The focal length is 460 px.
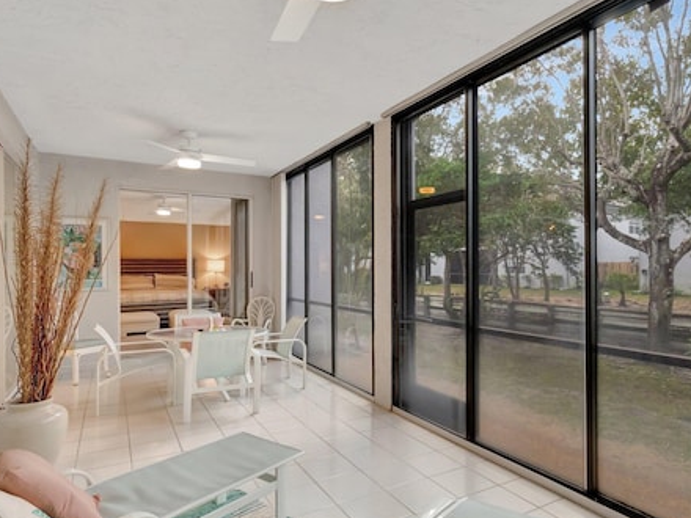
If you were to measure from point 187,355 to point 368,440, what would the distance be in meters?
1.85

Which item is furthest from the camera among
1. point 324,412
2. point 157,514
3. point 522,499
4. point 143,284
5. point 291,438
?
point 143,284

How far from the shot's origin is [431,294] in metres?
3.85

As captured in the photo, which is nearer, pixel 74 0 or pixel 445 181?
pixel 74 0

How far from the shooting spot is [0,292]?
4.73 metres

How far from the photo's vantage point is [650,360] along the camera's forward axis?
2080 millimetres

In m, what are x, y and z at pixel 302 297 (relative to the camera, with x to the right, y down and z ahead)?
(-0.58, 0.57, 6.74)

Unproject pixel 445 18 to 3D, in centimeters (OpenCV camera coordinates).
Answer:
(59, -139, 262)

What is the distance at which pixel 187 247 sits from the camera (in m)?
7.32

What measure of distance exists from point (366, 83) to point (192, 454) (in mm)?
2868

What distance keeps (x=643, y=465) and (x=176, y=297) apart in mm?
7123

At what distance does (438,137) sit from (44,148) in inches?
203

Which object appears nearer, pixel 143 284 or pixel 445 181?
pixel 445 181

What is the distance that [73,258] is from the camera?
2904mm

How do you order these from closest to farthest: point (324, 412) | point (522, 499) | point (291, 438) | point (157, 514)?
point (157, 514) → point (522, 499) → point (291, 438) → point (324, 412)

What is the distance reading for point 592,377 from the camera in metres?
2.35

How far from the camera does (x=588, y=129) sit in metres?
2.45

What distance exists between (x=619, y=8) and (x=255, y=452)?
120 inches

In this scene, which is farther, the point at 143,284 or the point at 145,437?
the point at 143,284

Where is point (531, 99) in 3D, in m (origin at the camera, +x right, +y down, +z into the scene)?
(1.24, -1.06, 2.91)

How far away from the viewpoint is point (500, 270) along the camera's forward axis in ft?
10.1

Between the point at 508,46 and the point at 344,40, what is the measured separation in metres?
1.07

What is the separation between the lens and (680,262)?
197cm
